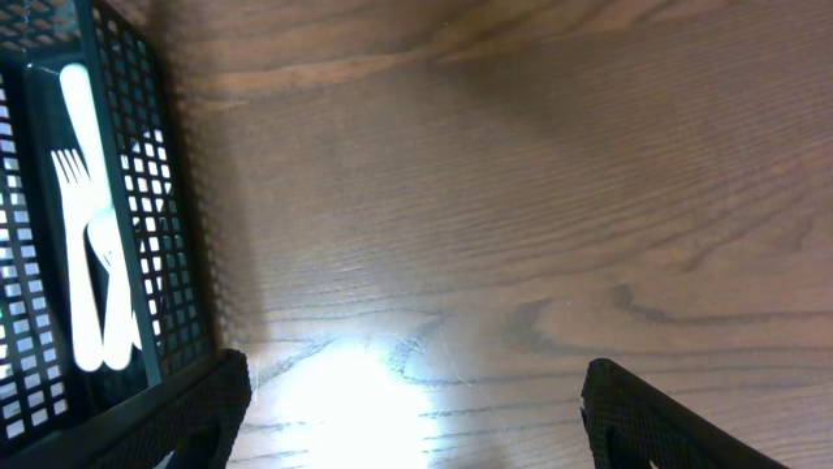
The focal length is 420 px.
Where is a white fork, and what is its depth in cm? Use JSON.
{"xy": [73, 177], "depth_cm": 29.7}
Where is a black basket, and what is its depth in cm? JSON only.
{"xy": [59, 33], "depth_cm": 28.8}
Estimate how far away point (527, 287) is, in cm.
30.4
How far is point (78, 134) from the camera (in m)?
0.294
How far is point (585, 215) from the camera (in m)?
0.301
